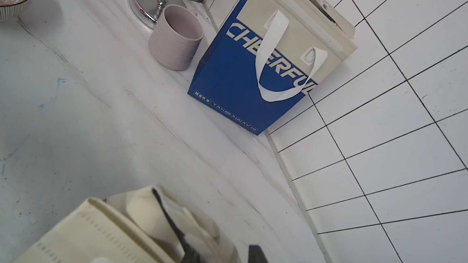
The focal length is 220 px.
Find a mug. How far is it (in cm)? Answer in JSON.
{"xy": [176, 39], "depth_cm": 44.2}
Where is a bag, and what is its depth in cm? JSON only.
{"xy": [277, 46], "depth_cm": 38.5}
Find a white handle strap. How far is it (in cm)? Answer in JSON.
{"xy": [271, 96], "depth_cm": 44.5}
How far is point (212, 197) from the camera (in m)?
0.424
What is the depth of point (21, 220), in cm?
26.8
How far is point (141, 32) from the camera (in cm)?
50.2
